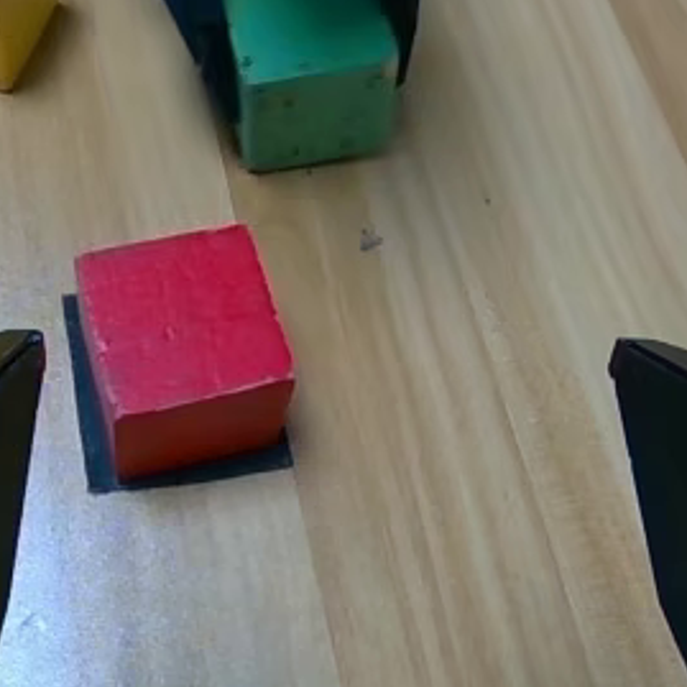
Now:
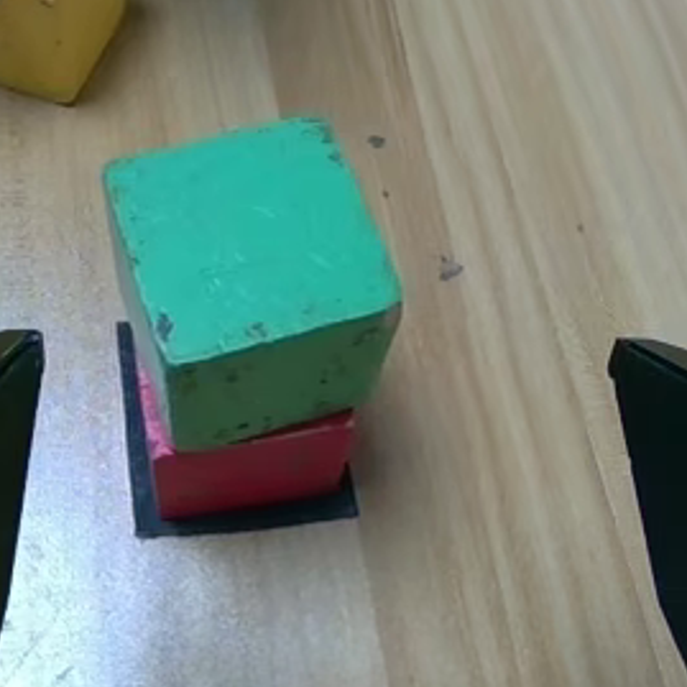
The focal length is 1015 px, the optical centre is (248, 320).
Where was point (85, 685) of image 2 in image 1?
[48, 630]
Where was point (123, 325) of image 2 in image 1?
[70, 298]
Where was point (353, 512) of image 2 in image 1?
[288, 462]
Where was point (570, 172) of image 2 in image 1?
[477, 150]
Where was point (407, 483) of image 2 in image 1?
[337, 436]
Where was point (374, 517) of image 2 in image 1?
[307, 466]
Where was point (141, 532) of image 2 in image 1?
[94, 488]
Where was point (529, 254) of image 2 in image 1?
[442, 225]
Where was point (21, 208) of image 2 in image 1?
out of view
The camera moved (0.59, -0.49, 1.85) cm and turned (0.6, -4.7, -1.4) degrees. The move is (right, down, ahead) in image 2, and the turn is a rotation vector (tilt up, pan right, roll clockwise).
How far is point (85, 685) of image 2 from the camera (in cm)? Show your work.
In image 1: (48, 630)
Lens distortion: small
Without the rotation = (48, 630) rotated by (-0.6, 4.7, 1.4) degrees = (125, 634)
Shift in y = 634 - 685 = -51 px
Pixels from centre = 634 - 320 = 314 px
Depth = (focal length * move down - pixels from centre * move ahead) / shift = (1015 * (-0.49) - 314 * 1.85) / (-51) = (-497.35 - 580.9) / (-51) = -1078.25 / (-51) = 21.1 cm
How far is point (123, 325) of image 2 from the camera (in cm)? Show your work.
In image 1: (70, 298)
Lens distortion: small
Without the rotation = (70, 298) rotated by (-0.6, 4.7, 1.4) degrees = (155, 306)
Shift in x = 155 - 123 = 32 px
Pixels from centre = 155 - 248 = -93 px
Depth = (focal length * move right - pixels from centre * move ahead) / shift = (1015 * 0.59 - (-93) * 1.85) / 32 = (598.85 - (-172.05)) / 32 = 770.9 / 32 = 24.1 cm
